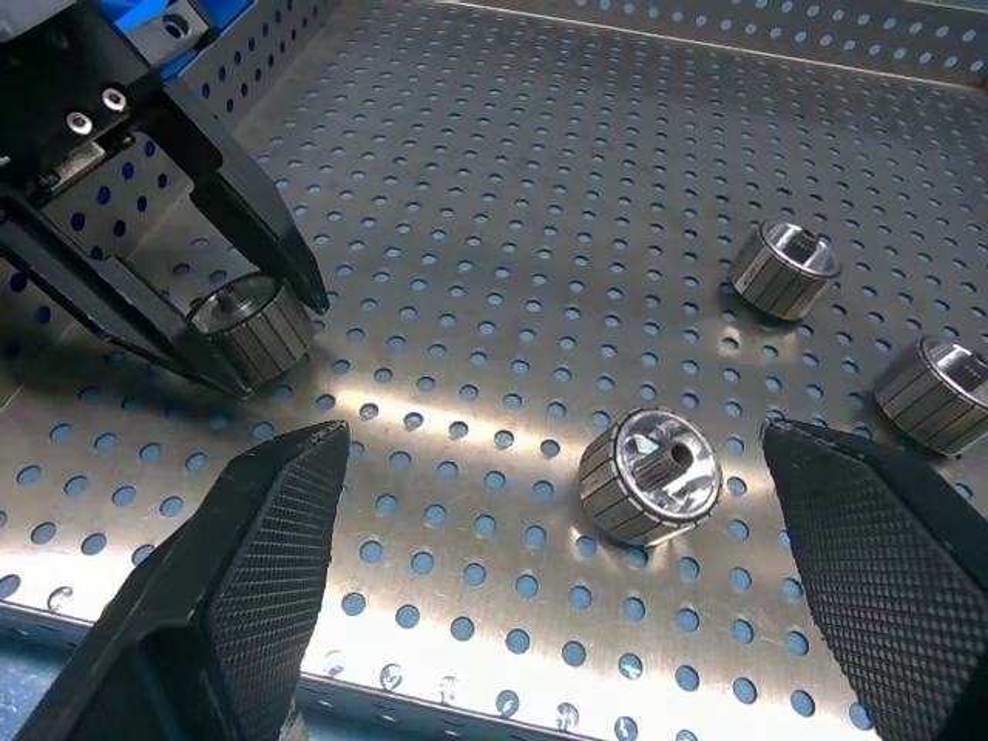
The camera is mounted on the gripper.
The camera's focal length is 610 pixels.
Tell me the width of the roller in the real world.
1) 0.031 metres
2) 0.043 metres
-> 2
